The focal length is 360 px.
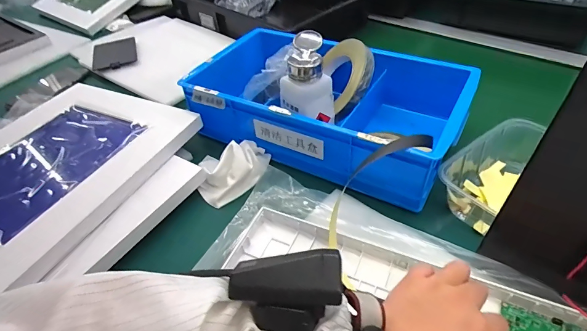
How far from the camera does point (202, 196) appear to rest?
43.9 centimetres

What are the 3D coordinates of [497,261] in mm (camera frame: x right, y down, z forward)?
(185, 87, 327)

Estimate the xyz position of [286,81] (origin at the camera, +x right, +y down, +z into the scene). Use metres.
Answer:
(-0.008, -0.099, 0.420)

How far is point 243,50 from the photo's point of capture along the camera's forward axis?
0.57 metres

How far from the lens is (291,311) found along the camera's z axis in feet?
0.70

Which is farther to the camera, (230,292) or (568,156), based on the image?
(568,156)

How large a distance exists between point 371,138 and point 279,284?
0.20 metres

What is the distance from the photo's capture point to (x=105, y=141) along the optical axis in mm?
446

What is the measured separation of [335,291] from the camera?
21.3 cm

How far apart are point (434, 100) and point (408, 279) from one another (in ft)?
1.21

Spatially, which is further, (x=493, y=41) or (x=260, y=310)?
(x=493, y=41)

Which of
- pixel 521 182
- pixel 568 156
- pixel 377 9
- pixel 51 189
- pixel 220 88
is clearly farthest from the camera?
pixel 377 9

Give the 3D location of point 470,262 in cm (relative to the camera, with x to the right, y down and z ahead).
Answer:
(16.3, 9.0, 33.1)

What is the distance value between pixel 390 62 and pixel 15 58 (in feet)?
2.42

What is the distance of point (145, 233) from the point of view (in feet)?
1.26

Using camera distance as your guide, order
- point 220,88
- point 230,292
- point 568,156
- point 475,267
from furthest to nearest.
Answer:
point 220,88, point 475,267, point 568,156, point 230,292

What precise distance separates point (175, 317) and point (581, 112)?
289mm

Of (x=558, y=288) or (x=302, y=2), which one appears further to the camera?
(x=302, y=2)

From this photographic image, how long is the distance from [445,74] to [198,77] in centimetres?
36.7

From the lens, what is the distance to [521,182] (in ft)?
0.95

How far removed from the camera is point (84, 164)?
419 mm

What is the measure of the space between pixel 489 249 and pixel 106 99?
536 mm

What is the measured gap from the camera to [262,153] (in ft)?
1.53
